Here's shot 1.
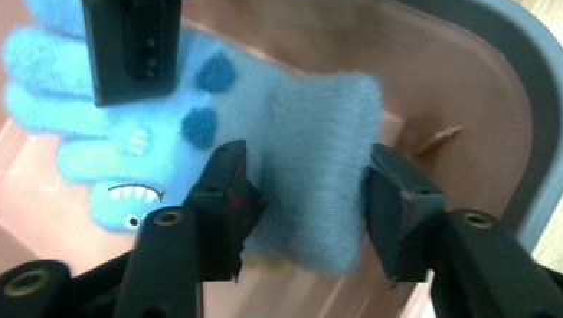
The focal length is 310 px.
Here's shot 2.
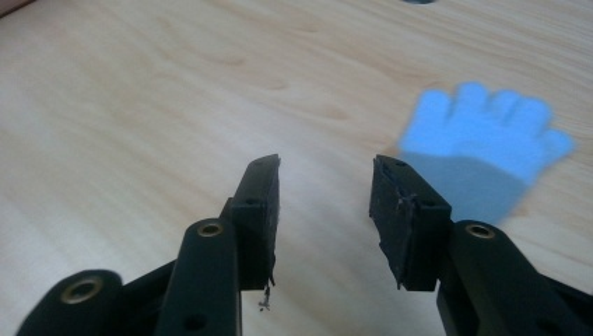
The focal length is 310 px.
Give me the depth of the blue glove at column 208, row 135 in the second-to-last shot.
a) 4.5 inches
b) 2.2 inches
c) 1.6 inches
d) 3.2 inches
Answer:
a)
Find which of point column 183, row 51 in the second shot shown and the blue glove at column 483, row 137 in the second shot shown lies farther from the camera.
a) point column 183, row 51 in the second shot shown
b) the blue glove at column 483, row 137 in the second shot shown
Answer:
a)
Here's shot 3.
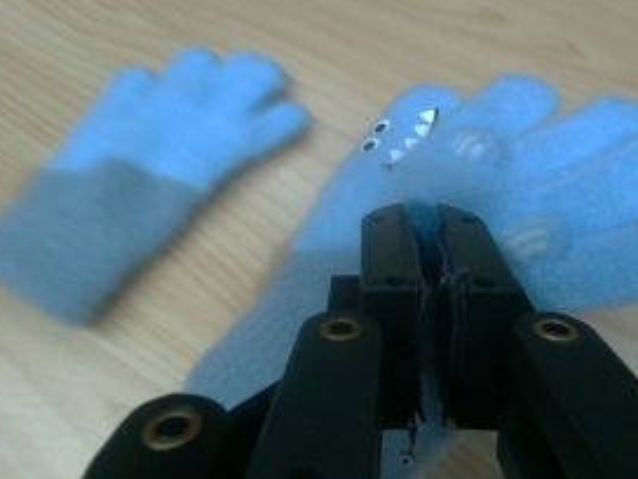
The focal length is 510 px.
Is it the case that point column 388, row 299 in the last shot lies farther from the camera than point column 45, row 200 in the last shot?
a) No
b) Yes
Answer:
a)
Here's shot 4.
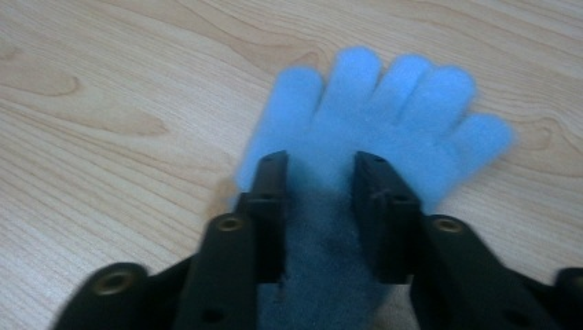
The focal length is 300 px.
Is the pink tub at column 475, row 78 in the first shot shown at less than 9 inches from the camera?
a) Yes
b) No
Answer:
a)
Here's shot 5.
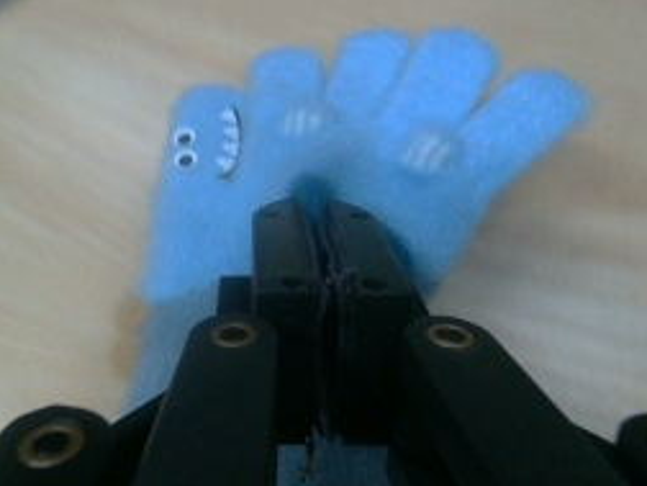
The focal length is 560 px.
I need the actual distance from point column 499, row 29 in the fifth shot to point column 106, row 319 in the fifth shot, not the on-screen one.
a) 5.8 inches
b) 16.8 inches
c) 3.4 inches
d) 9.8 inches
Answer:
a)
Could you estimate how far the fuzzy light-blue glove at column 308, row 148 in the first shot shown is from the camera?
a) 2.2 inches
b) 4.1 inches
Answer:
b)
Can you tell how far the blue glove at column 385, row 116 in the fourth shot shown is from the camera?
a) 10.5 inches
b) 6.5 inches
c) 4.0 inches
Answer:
c)
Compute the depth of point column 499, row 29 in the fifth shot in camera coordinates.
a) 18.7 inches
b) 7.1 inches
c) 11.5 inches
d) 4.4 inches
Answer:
b)
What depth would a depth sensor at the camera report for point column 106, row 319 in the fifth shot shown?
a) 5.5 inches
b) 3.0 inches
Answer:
a)
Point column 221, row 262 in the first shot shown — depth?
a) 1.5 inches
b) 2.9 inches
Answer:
b)
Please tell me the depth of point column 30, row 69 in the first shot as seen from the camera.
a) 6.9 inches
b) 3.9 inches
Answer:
b)
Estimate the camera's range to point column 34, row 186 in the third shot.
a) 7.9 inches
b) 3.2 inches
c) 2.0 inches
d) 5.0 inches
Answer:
a)
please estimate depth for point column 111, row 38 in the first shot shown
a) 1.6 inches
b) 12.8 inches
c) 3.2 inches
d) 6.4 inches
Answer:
c)
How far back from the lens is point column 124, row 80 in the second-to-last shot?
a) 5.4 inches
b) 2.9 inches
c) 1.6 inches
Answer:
a)
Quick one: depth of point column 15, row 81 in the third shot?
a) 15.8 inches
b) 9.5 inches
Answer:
b)
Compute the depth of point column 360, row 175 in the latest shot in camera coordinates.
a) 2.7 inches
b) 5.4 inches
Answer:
b)
